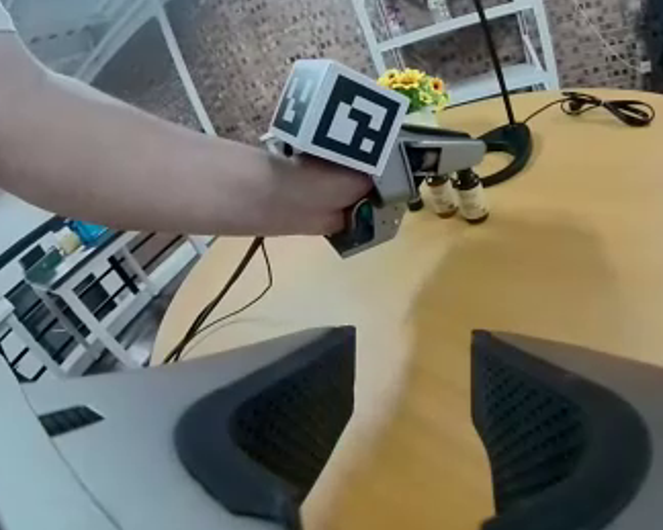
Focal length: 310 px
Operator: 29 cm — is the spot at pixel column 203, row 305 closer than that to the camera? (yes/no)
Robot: No.
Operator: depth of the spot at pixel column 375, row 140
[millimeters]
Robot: 211 mm from the camera.
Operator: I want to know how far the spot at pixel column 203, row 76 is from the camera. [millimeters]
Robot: 2858 mm or so.
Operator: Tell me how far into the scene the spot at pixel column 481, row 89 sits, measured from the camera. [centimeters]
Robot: Roughly 145.5 cm.
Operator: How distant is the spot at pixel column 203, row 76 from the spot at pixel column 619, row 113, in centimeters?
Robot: My estimate is 356.3 cm.
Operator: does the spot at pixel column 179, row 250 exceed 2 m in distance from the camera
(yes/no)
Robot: Yes.
